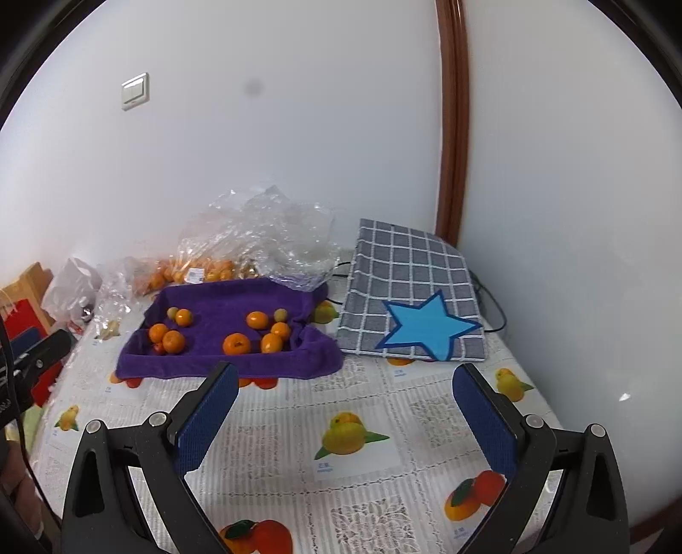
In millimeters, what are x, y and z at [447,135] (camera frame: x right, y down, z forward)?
(257, -393, 546)

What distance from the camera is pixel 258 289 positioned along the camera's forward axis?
1.649 feet

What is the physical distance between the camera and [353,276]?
0.482 m

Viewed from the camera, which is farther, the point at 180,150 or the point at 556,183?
the point at 180,150

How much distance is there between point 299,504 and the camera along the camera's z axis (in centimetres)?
20.4

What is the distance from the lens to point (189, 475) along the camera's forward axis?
0.699ft

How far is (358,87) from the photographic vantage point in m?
0.485

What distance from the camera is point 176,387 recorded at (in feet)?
1.064

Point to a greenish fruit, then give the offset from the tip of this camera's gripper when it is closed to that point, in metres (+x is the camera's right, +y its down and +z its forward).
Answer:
(279, 314), offset (-0.114, 0.005, 0.308)

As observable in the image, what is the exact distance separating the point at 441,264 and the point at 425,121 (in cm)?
38.1

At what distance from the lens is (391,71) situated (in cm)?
46.6

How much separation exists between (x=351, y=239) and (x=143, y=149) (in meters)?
0.635

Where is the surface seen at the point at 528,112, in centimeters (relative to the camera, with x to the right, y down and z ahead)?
(34.4, -33.6, 31.9)

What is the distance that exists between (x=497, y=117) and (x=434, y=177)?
25.6 cm

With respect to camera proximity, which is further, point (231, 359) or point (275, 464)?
point (231, 359)

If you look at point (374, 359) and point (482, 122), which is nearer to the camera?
point (374, 359)

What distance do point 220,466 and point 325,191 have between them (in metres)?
0.603

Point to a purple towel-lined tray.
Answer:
(206, 365)

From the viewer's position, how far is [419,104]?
0.520m

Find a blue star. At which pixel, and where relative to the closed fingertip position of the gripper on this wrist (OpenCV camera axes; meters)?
(430, 327), offset (0.134, 0.022, 0.272)
